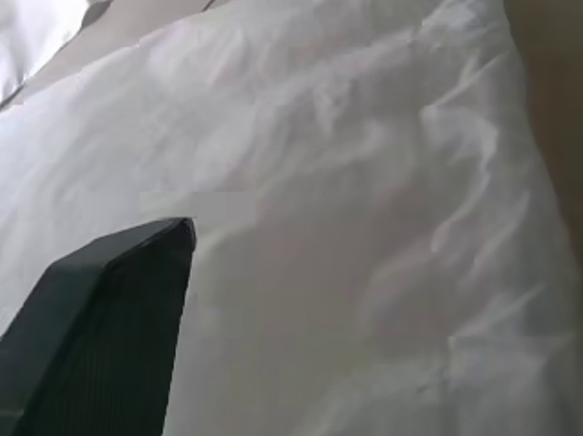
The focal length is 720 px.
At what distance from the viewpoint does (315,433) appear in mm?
97

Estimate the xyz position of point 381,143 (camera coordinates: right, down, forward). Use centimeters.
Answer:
(1.6, -1.3, 12.6)

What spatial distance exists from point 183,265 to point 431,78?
6.0 centimetres

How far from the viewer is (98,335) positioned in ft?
0.240

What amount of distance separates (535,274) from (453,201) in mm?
22

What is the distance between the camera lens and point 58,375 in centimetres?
6.6

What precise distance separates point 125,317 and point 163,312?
0.011m

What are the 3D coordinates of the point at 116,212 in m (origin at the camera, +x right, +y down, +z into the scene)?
(-0.037, -0.001, 0.159)

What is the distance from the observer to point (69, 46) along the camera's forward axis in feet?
1.108

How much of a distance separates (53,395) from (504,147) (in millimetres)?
76

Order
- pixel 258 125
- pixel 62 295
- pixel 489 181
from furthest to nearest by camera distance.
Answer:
pixel 258 125 > pixel 489 181 > pixel 62 295

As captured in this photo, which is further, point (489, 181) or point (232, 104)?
point (232, 104)

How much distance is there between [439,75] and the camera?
12.8 cm

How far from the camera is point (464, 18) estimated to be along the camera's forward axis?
13.4cm

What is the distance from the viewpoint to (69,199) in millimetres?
168

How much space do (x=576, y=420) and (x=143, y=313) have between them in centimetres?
5.2

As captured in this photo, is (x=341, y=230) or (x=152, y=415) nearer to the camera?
(x=152, y=415)

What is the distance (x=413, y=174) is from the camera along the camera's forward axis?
11.8 centimetres

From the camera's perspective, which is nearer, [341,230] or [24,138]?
[341,230]

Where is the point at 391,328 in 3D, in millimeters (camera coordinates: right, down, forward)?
(15, 16, 102)

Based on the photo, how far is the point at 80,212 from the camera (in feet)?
0.540

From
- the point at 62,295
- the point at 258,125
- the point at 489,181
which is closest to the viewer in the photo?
the point at 62,295

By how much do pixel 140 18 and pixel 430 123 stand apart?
211mm
